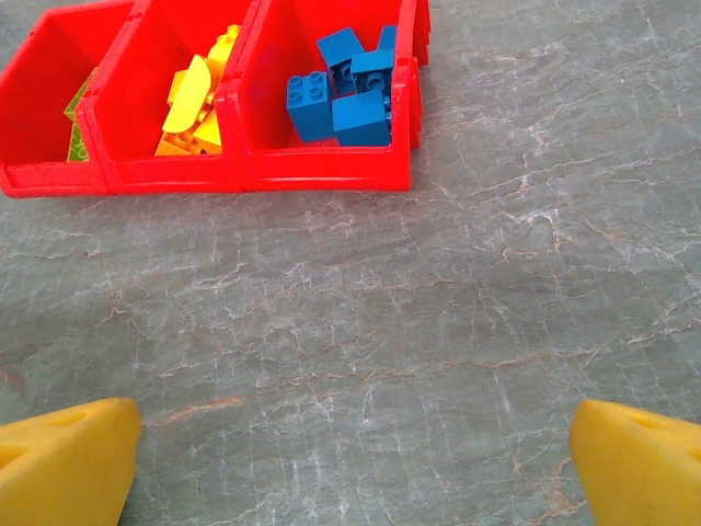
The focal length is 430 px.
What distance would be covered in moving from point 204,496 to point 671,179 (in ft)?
1.134

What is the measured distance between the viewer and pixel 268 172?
0.974ft

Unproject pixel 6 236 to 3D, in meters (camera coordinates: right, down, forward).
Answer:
(-0.327, -0.022, 0.397)

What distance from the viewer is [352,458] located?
240mm

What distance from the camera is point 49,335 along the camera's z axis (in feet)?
1.089

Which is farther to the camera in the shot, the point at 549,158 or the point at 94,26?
the point at 94,26

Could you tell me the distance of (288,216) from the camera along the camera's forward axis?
32.7 centimetres

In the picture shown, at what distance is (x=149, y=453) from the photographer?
0.270m

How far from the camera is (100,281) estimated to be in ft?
1.128

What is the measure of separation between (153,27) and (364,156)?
0.238m

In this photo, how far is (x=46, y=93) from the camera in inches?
15.22

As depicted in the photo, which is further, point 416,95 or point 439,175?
point 439,175

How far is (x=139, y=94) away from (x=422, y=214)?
0.824 feet

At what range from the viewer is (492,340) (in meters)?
0.250

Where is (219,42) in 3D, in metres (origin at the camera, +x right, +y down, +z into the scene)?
(-0.113, -0.181, 0.354)

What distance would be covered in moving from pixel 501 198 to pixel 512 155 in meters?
0.038

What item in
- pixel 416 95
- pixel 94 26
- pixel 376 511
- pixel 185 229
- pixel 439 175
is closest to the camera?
pixel 376 511
